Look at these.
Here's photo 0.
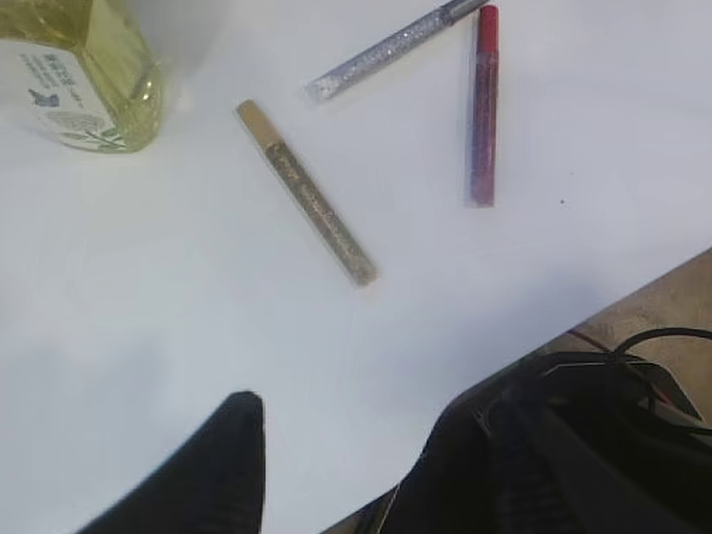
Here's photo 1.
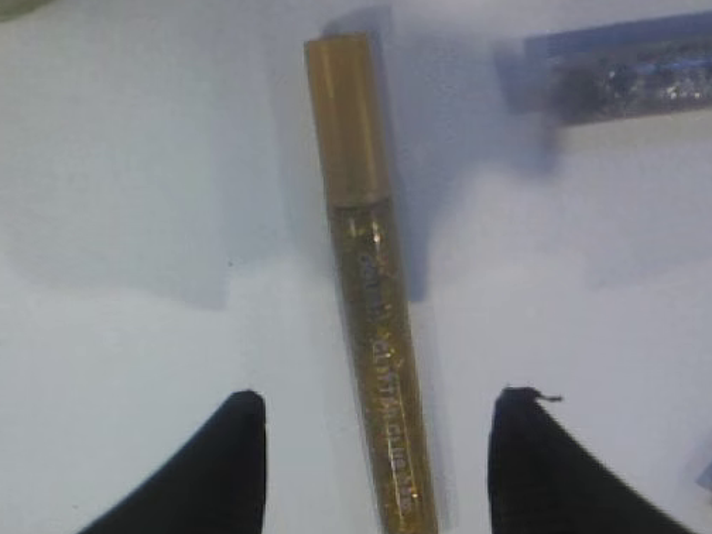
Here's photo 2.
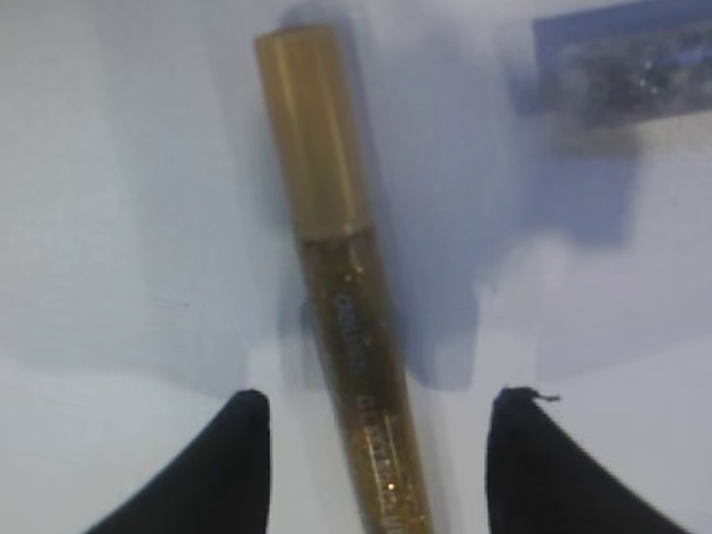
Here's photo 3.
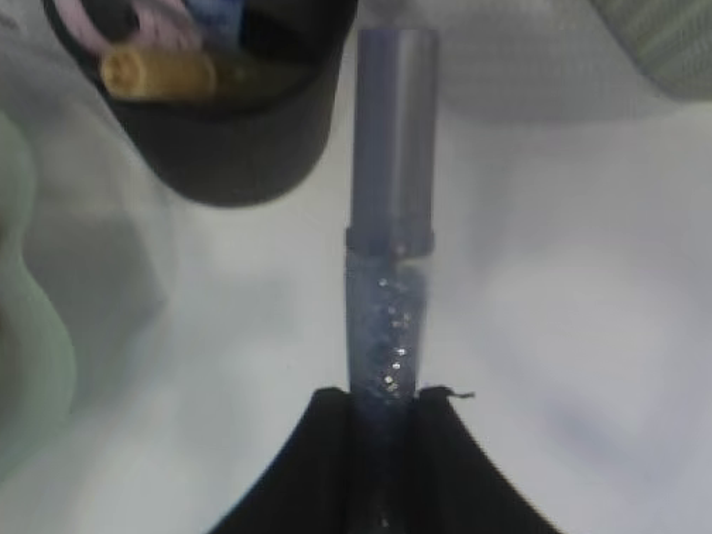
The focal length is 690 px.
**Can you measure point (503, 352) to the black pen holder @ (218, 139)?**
149 mm or so.

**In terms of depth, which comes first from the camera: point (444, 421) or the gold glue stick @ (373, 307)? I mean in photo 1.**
That's the gold glue stick @ (373, 307).

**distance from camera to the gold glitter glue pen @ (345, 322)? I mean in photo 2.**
It's roughly 120 mm from the lens.

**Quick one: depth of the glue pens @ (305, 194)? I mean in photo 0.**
It's roughly 406 mm from the lens.

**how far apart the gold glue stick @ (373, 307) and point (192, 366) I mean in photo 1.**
They're about 48 mm apart.

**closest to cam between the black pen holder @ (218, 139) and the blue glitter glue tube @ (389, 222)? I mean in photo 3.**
the blue glitter glue tube

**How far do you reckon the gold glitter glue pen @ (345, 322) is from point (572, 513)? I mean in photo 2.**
Around 51 mm, point to point.

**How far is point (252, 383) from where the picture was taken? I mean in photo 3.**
Roughly 268 mm from the viewpoint.

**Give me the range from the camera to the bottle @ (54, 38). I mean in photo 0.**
It's roughly 287 mm from the lens.

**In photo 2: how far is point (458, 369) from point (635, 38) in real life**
About 68 mm.

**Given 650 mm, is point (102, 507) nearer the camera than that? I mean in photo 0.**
yes

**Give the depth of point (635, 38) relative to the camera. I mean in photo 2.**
107 mm from the camera.

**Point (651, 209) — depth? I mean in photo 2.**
It's roughly 125 mm from the lens.

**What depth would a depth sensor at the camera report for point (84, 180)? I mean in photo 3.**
About 272 mm from the camera.

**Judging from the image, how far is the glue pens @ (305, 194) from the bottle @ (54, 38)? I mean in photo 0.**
roughly 159 mm

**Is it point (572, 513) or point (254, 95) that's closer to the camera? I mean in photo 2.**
Should be point (572, 513).

